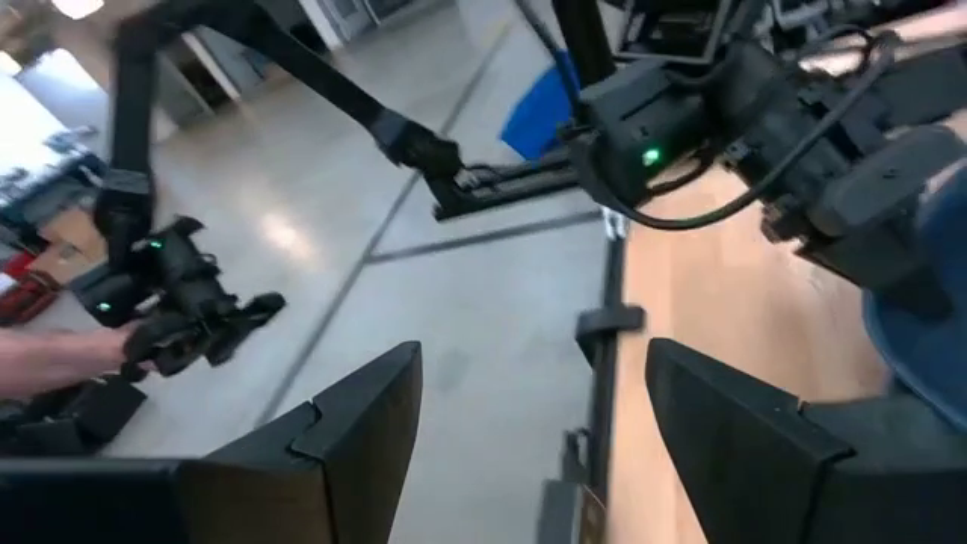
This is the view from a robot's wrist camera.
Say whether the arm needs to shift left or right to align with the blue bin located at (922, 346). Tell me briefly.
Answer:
Right, judging by the image.
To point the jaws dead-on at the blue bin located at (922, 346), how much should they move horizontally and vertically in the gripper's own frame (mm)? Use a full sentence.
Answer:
It's 242 mm right and 81 mm down in the gripper's frame.
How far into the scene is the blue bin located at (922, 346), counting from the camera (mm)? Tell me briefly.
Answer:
Somewhere near 280 mm.
